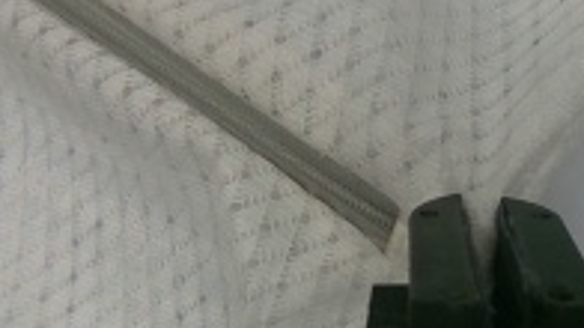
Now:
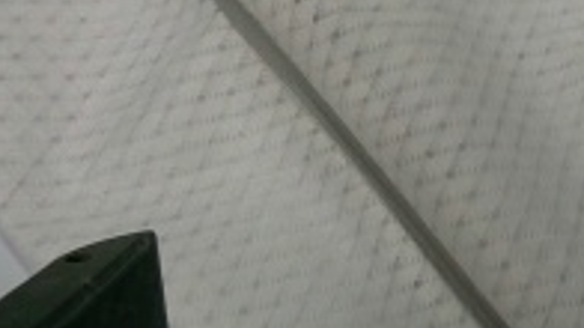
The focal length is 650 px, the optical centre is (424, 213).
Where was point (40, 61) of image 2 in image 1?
out of view
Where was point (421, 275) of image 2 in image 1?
[136, 84]
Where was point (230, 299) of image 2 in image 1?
out of view
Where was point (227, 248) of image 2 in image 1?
out of view
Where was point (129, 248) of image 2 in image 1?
on the gripper
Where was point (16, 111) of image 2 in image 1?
out of view
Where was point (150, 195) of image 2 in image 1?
out of view
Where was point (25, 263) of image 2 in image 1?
out of view
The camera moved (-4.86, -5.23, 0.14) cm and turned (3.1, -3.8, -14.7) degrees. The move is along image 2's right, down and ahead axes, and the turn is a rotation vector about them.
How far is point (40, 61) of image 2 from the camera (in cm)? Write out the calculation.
Match in image 1: out of view, so can't triangulate
Depth ≈ 17.3 cm
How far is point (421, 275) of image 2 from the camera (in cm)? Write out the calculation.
Match in image 1: (136, 84)
Lens distortion: small
Corrected for the turn = (136, 84) rotated by (-3.1, 3.8, 14.7) degrees = (225, 62)
Disparity in y = 62 - 275 = -213 px
Pixels from centre = 62 - 213 = -151 px
Depth = (focal length · move down - pixels from centre · move ahead) / disparity = (650 · (-5.23) - (-151) · 0.14) / (-213) = (-3399.5 - (-21.14)) / (-213) = -3378.36 / (-213) = 15.9 cm
